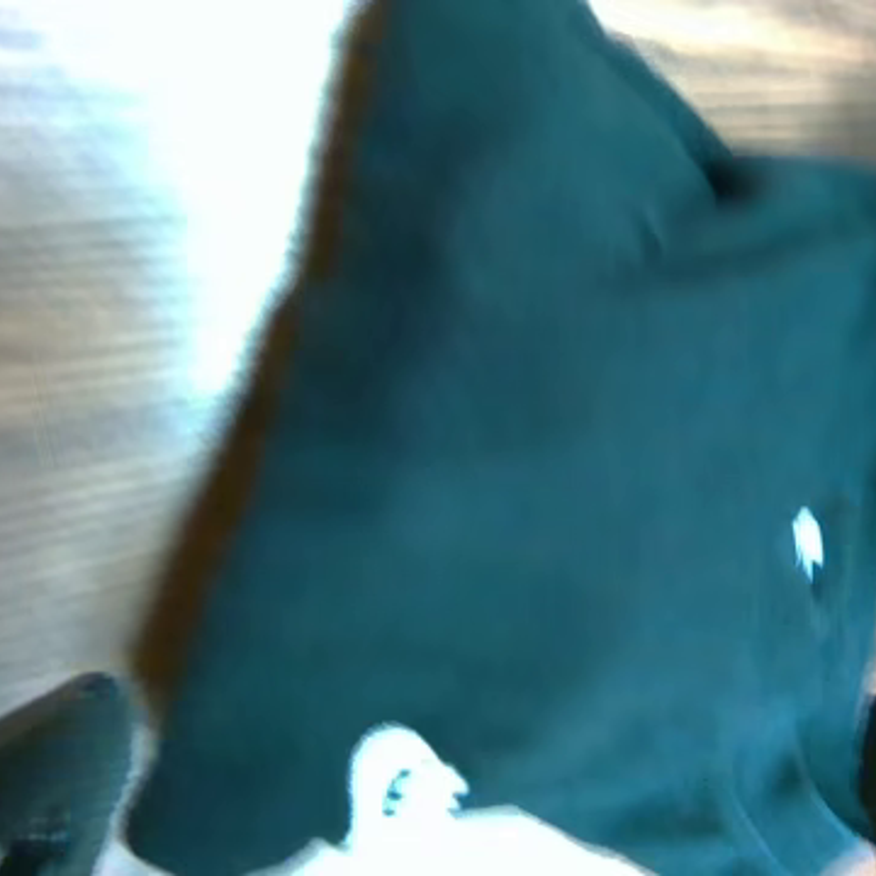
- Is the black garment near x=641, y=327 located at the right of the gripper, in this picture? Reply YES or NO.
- YES
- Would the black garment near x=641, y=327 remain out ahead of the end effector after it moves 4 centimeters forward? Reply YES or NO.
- YES
